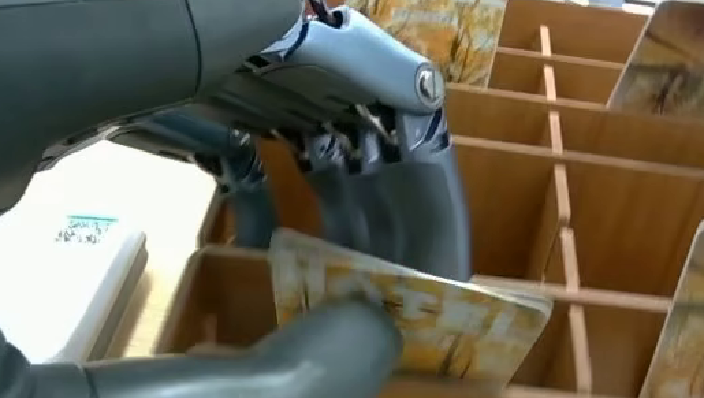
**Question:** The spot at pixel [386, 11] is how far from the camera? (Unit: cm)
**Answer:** Approximately 22.0 cm.

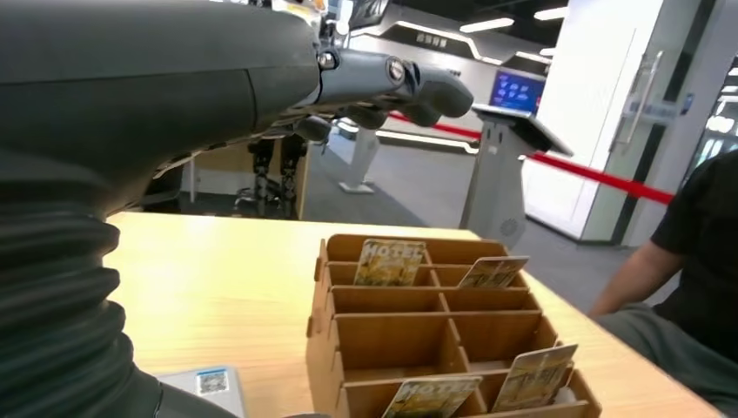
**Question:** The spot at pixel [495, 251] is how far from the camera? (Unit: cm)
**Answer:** Approximately 41.6 cm.

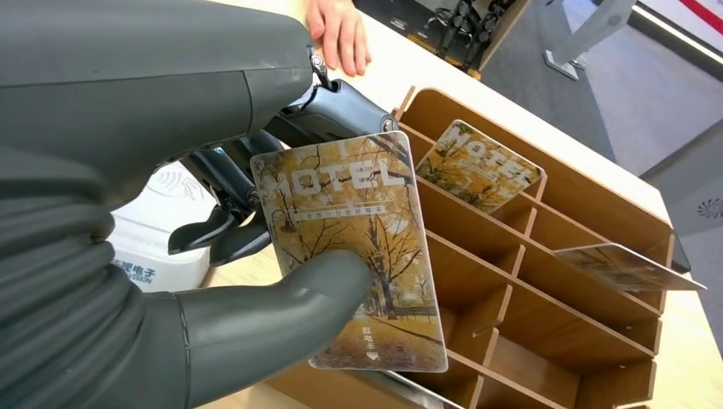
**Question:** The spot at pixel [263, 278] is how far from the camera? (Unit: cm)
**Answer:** Approximately 27.1 cm.

